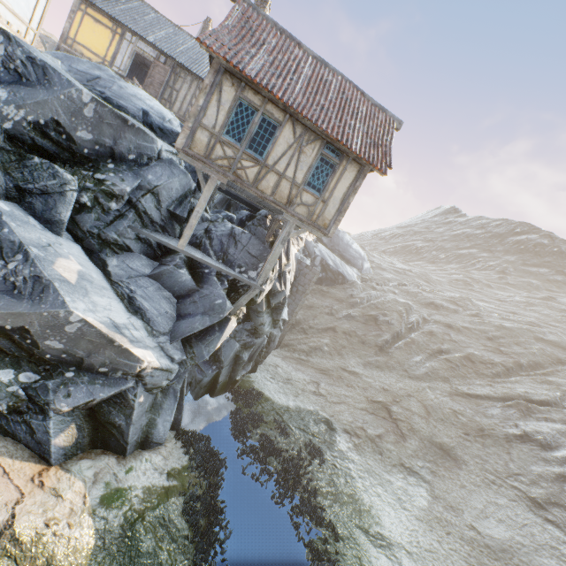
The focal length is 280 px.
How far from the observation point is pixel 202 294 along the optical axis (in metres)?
10.7

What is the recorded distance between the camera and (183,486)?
8.95 meters

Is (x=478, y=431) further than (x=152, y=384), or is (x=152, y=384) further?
(x=478, y=431)

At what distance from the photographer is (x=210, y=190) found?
33.0 ft

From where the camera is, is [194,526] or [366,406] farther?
[366,406]

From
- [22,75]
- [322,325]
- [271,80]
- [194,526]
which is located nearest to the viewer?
[22,75]

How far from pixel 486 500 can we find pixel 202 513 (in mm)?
14512

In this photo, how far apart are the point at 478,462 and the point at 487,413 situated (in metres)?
5.50

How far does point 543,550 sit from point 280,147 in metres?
20.0

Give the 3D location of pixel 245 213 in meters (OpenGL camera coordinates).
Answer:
(-1.94, 3.58, -14.61)

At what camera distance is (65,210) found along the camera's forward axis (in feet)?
26.1

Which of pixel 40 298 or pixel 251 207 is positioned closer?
pixel 40 298

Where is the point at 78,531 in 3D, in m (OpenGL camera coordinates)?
(-4.56, -5.53, -6.30)

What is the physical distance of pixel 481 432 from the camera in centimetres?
1886

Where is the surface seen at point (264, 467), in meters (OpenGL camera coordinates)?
(-0.75, -7.64, -11.72)

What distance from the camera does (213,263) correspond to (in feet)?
35.8

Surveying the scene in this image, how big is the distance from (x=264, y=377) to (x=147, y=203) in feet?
44.9

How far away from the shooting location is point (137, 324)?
9.03 m

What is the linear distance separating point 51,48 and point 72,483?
23.7m

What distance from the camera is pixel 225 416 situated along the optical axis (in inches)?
557

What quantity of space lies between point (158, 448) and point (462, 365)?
27033 mm

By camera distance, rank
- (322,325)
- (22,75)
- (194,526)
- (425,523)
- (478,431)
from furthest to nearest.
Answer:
(322,325) > (478,431) > (425,523) > (194,526) > (22,75)

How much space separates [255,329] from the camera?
15617 mm
